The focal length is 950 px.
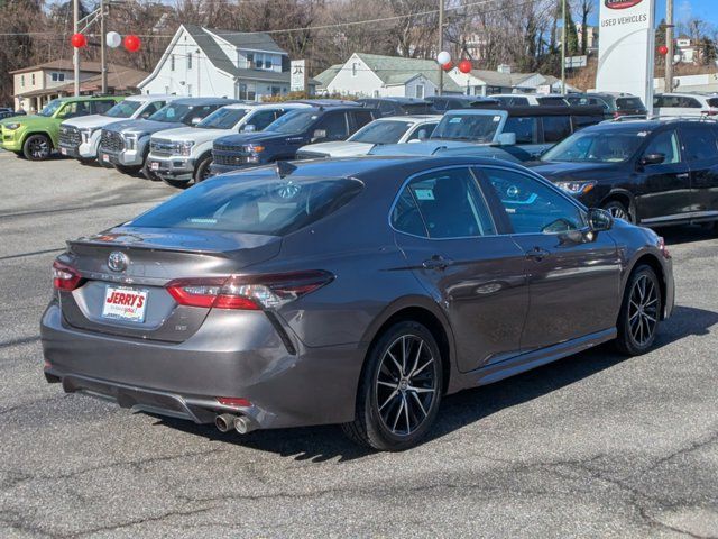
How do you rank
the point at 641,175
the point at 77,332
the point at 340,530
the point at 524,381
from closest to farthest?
the point at 340,530
the point at 77,332
the point at 524,381
the point at 641,175

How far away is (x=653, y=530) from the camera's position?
4.33m

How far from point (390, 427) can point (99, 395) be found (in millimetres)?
1578

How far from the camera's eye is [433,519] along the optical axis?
440 centimetres

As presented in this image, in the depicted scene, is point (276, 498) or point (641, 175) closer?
point (276, 498)

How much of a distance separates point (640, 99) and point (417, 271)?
26.8 metres

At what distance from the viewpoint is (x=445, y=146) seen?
49.9 feet

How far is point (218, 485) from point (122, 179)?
19.7 metres

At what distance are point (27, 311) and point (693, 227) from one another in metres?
11.3

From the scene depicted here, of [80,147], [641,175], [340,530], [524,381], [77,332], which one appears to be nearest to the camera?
[340,530]

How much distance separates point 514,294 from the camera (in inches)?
234

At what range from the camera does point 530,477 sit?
493 centimetres

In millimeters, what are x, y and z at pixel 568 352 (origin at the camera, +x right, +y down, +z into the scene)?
(1438, 567, 6539)

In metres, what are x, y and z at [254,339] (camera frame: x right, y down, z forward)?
(-0.50, 0.34, 4.57)

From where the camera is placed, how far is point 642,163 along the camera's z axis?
515 inches

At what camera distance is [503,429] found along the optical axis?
570cm

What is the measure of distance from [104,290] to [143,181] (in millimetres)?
18694

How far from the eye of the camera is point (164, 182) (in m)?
22.7

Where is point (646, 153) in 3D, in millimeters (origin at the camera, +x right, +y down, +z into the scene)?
(3992, -1611, 13203)

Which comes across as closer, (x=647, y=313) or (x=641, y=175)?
(x=647, y=313)

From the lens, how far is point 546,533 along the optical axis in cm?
427

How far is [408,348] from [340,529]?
127 centimetres

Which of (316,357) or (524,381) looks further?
(524,381)
